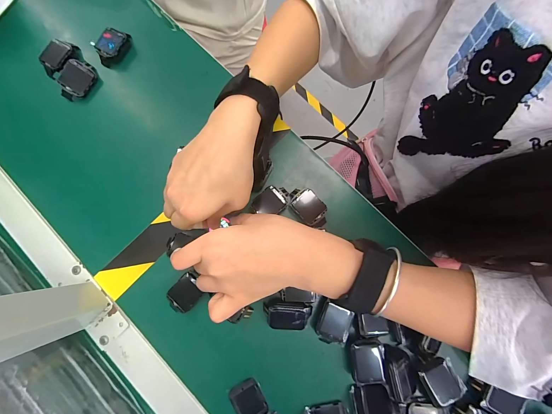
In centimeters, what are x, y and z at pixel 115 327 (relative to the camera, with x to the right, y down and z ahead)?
(-18.3, 13.7, 29.4)

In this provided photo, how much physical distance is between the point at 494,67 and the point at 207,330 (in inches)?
14.07

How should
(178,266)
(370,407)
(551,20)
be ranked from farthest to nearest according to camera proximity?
(370,407) → (178,266) → (551,20)

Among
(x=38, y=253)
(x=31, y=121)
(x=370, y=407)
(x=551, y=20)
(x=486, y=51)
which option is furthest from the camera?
(x=31, y=121)

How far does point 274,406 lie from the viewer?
0.28 m

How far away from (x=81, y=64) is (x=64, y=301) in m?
0.29

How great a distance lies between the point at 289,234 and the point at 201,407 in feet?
0.76

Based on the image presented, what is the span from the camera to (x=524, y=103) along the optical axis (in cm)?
16.5

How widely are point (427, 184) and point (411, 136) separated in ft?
0.21

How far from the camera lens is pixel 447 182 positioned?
0.27 metres

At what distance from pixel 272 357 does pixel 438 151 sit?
27.8 centimetres

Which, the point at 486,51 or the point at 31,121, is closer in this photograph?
the point at 486,51

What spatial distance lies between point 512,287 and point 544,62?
0.15 m

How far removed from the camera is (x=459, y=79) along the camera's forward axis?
0.20m

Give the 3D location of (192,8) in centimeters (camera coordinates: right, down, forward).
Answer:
(-16.4, -39.0, 50.5)

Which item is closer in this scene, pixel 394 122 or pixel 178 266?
pixel 178 266

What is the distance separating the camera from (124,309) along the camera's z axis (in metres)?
0.30

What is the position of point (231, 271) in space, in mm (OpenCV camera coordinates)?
(-37, 53, 212)

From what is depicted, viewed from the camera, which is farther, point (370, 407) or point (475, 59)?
point (370, 407)

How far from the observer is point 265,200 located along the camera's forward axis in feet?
1.00

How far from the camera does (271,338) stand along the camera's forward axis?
1.005 ft

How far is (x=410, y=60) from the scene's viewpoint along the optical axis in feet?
0.90

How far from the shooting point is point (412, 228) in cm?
29.0
